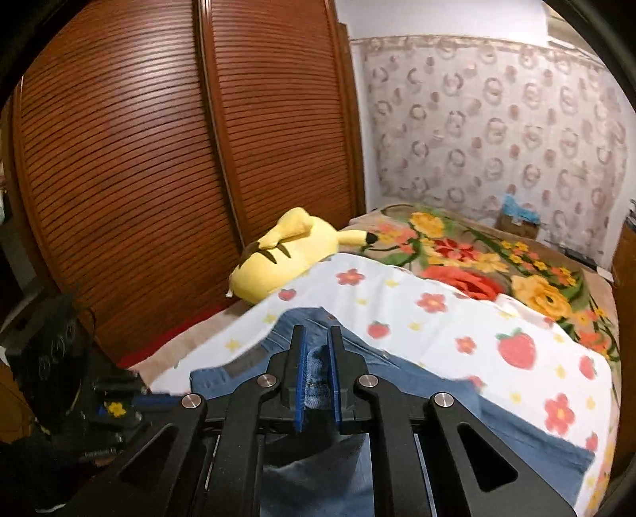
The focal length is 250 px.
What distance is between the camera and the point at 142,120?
0.470 meters

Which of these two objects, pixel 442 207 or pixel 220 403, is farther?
pixel 442 207

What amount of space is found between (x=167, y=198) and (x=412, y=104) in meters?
1.905

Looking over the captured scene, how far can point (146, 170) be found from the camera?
540 mm

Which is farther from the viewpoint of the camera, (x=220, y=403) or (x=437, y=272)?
(x=437, y=272)

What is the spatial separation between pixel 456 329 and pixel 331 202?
95.5 cm

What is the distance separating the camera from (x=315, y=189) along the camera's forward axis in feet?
3.415

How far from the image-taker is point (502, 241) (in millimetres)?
945

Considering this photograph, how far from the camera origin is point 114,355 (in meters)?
0.594

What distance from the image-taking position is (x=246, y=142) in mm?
732

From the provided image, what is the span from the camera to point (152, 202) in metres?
0.585

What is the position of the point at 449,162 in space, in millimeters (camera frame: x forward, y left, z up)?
(1582, -1099, 911)

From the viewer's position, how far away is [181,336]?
0.671 meters

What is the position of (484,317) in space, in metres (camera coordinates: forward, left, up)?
(0.305, -0.263, -0.061)

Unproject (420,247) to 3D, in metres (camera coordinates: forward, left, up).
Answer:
(0.961, -0.460, 0.124)

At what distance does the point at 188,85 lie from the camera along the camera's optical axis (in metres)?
0.516

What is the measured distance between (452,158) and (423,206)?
2.544 feet

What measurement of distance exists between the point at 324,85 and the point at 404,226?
75.8 centimetres

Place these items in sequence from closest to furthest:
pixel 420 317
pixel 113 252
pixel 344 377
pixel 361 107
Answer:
pixel 344 377 → pixel 420 317 → pixel 113 252 → pixel 361 107

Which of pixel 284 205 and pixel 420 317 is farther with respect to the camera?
pixel 284 205

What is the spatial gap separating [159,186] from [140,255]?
0.210m

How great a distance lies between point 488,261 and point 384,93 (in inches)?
64.90

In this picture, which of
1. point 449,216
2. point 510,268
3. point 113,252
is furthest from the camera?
point 449,216
